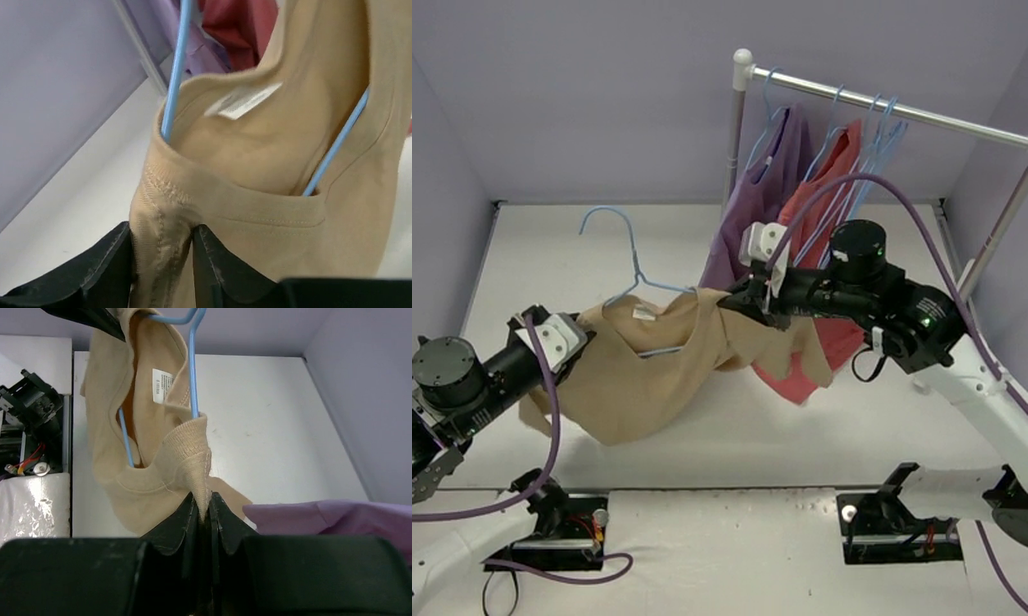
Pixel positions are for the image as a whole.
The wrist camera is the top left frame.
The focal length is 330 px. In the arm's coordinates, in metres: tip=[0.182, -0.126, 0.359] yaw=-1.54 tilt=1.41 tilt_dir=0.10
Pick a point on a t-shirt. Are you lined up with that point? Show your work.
T-shirt: pixel (261, 154)
Where the gripper would land, going straight down: (161, 230)
Offset right in the image ≈ 0.046 m
Offset up in the image ≈ 0.042 m
Image right, in the arm's axes = (cos(yaw), sin(yaw)) = (cos(-1.54), sin(-1.54)) = (0.031, -1.000)
Image up, in the arm's axes = (-sin(yaw), cos(yaw)) = (1.000, 0.031)
Move = offset right × image right + offset up × image up = 0.046 × (0.031, -1.000) + 0.042 × (1.000, 0.031) = (0.043, -0.045) m
Target = tip + move = (0.182, -0.126) + (0.043, -0.045) = (0.225, -0.171) m
Distance to move = √(0.043² + (-0.045)²) = 0.062 m
Lined up (within 0.02 m)? 0.062 ≥ 0.02, so no
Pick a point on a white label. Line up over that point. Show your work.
White label: pixel (244, 100)
Where the gripper would land, going straight down: (161, 230)
Offset right in the image ≈ 0.045 m
Offset up in the image ≈ 0.061 m
Image right, in the arm's axes = (cos(yaw), sin(yaw)) = (cos(-1.54), sin(-1.54)) = (0.031, -1.000)
Image up, in the arm's axes = (-sin(yaw), cos(yaw)) = (1.000, 0.031)
Move = offset right × image right + offset up × image up = 0.045 × (0.031, -1.000) + 0.061 × (1.000, 0.031) = (0.062, -0.043) m
Target = tip + move = (0.182, -0.126) + (0.062, -0.043) = (0.244, -0.169) m
Distance to move = √(0.062² + (-0.043)²) = 0.075 m
Lined up before moving (within 0.02 m)? 0.075 ≥ 0.02, so no
